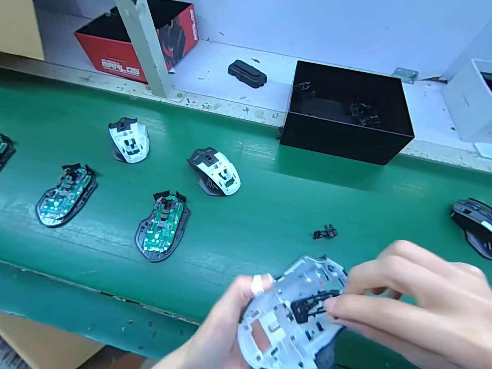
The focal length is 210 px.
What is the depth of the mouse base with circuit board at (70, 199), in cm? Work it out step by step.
Endpoints: (87, 165), (45, 226)
True size ≈ 13.0 cm
Apparent size = √((87 - 45)² + (226 - 165)²) = 74 px
Distance = focal length × true size / apparent size = 210 × 13.0 / 74 = 36.9 cm
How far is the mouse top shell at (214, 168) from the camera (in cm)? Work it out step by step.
Endpoints: (203, 148), (227, 196)
True size ≈ 10.0 cm
Apparent size = √((227 - 203)² + (196 - 148)²) = 54 px
Distance = focal length × true size / apparent size = 210 × 10.0 / 54 = 38.9 cm
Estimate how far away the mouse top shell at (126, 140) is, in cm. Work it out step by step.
Endpoints: (129, 118), (129, 163)
True size ≈ 9.1 cm
Apparent size = 163 - 118 = 45 px
Distance = focal length × true size / apparent size = 210 × 9.1 / 45 = 42.5 cm
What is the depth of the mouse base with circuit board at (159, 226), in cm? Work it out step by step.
Endpoints: (179, 193), (146, 259)
True size ≈ 12.4 cm
Apparent size = √((179 - 146)² + (259 - 193)²) = 74 px
Distance = focal length × true size / apparent size = 210 × 12.4 / 74 = 35.2 cm
